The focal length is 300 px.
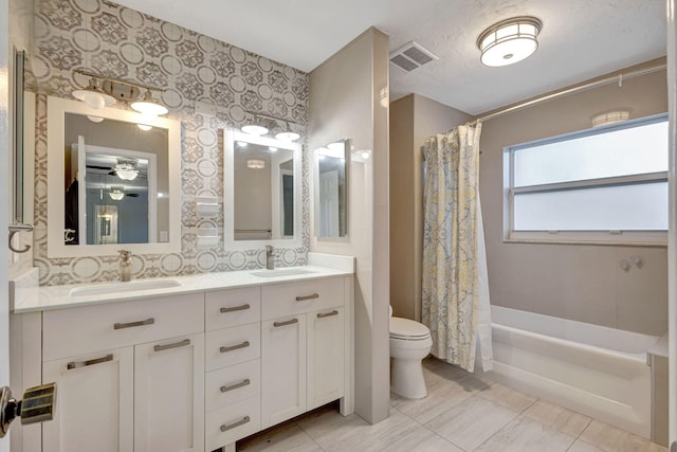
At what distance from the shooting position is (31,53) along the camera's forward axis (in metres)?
1.56

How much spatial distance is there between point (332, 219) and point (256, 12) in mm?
1396

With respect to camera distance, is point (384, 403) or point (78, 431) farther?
point (384, 403)

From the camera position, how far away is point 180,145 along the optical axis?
1947 mm

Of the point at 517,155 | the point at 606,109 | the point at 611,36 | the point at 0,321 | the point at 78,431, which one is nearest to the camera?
the point at 0,321

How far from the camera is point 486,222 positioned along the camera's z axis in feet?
10.8

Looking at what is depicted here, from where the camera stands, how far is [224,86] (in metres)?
2.14

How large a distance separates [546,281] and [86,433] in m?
3.42

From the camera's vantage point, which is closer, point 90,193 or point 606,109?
point 90,193

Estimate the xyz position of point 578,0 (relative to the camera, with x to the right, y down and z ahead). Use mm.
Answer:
(1359, -1278, 1713)

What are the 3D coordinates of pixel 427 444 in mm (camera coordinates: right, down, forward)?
(515, 1256, 1740)

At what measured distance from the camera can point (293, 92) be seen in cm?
247

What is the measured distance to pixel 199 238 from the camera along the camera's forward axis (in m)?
2.03

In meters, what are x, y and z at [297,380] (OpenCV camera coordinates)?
(-0.25, 0.93, 1.83)

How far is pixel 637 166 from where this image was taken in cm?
244

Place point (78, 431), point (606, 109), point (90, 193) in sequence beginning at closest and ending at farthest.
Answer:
1. point (78, 431)
2. point (90, 193)
3. point (606, 109)

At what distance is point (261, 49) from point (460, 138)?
167 cm

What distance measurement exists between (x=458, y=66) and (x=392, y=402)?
260 centimetres

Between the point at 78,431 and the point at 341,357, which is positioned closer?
the point at 78,431

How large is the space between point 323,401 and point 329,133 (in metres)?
1.87

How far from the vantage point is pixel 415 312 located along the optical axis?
2.86 meters

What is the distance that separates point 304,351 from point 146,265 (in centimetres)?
110

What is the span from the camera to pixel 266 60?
7.62ft
